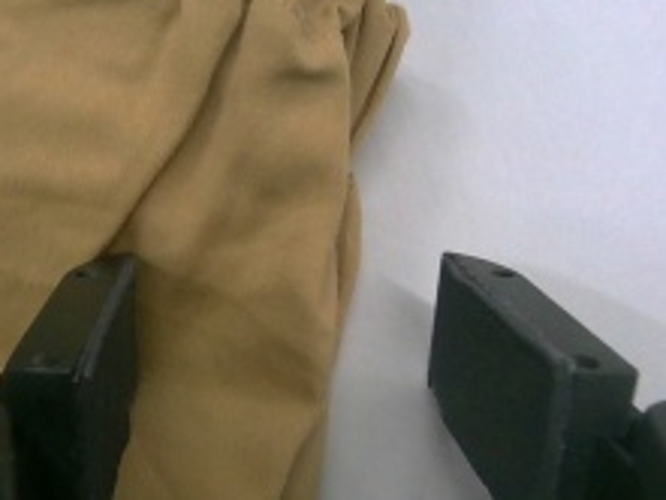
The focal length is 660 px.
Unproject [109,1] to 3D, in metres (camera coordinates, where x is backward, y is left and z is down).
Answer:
(-0.097, 0.034, -0.038)

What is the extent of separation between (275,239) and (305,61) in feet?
0.089

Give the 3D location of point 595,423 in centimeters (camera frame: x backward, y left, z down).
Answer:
(-7.1, -2.6, 1.8)

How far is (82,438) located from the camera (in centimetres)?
6.4

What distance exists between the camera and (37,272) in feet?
0.301

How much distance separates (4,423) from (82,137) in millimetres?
48

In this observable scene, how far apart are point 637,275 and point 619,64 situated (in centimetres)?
4.5

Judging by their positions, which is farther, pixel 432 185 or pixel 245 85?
pixel 432 185

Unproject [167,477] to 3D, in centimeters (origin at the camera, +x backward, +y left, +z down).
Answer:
(-9.0, 2.4, 3.3)

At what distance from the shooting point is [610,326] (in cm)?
11.7

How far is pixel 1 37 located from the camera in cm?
9.2

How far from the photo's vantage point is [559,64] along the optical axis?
14.0 centimetres

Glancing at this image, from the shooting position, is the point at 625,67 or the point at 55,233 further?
the point at 625,67

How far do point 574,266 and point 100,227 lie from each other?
81 mm

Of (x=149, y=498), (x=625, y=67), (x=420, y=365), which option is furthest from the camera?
(x=625, y=67)

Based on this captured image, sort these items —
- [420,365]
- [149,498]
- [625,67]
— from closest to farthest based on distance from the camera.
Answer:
1. [149,498]
2. [420,365]
3. [625,67]

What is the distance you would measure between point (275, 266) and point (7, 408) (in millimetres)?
45

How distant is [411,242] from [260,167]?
0.038 metres

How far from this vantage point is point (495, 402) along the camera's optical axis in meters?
0.082

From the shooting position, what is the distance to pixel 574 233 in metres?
0.124

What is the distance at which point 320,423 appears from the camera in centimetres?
9.7

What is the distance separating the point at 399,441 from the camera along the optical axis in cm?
11.0

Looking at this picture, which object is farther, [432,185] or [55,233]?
[432,185]
